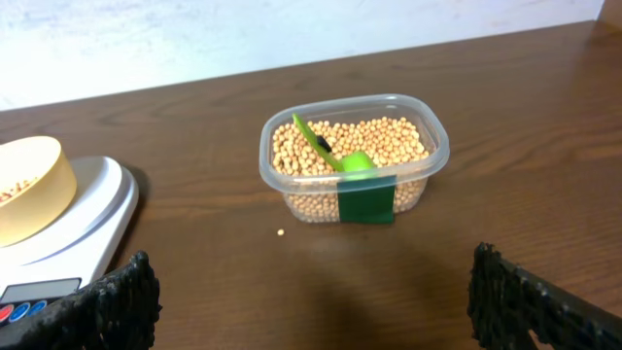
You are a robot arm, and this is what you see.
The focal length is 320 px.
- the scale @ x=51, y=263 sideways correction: 0.23 meters left
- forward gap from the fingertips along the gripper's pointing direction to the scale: 0.14 meters
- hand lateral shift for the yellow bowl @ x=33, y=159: 0.29 meters left
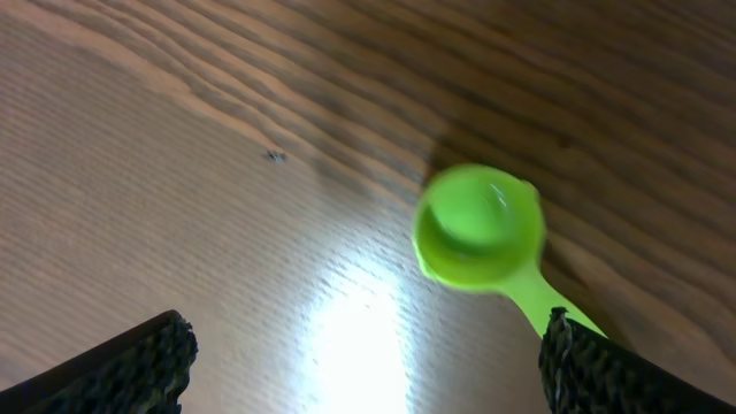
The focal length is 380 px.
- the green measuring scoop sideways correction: 0.04 meters right
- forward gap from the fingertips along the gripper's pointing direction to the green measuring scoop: 0.05 meters
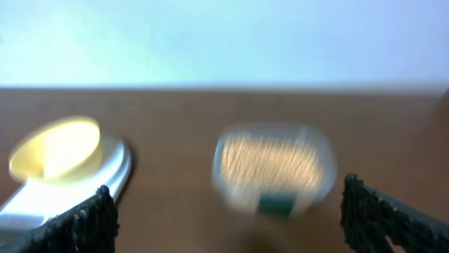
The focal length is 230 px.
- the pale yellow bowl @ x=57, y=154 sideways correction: 0.27 meters left
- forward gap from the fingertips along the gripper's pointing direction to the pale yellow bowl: 0.24 meters
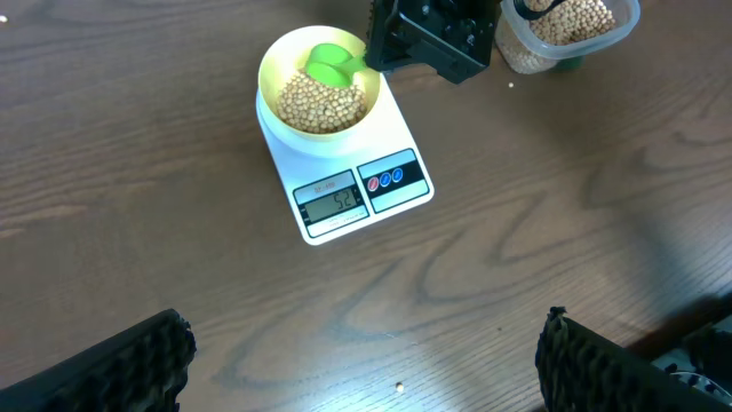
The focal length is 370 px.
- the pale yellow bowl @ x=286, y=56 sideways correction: 0.08 meters left
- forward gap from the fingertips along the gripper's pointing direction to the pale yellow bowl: 0.33 meters
